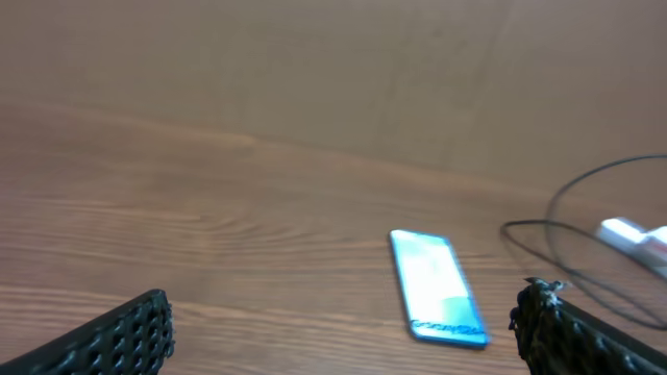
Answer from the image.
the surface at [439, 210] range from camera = 520 millimeters
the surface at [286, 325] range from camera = 286 millimeters
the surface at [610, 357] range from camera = 64 millimeters
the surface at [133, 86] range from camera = 554 millimeters
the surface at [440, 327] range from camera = 311 millimeters
